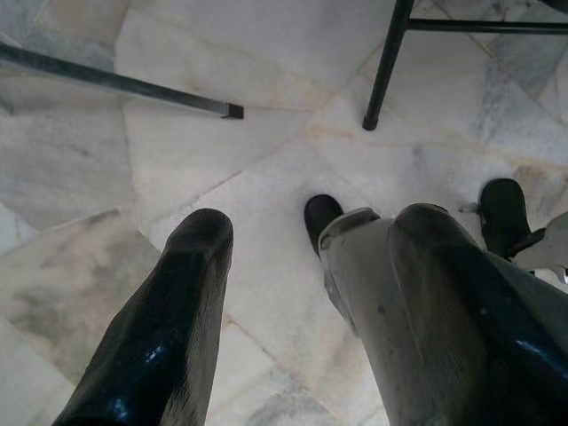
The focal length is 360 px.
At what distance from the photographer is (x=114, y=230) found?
578mm

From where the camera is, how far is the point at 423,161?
57.1 centimetres

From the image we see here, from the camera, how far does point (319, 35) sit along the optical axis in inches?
22.30

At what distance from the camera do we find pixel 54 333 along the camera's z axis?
58.1 centimetres

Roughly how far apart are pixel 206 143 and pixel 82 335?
37.7 centimetres

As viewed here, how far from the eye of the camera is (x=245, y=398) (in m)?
0.593

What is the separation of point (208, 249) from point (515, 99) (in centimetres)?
65.0

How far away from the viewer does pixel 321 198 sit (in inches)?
22.37

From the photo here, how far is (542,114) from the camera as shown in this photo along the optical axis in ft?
1.855

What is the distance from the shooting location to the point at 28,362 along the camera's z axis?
58.4 cm

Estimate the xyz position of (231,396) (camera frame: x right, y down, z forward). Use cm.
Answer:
(-9.1, 30.8, 59.3)

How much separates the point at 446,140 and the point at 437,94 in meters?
0.075

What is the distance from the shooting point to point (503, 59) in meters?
0.563

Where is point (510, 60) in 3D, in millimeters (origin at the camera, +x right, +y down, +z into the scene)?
(359, -243, 563)

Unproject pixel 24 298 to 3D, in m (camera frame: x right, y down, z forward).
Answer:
(-0.432, 0.142, 0.581)

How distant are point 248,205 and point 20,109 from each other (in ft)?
1.303

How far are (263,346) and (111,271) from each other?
279mm

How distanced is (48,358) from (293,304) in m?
0.416
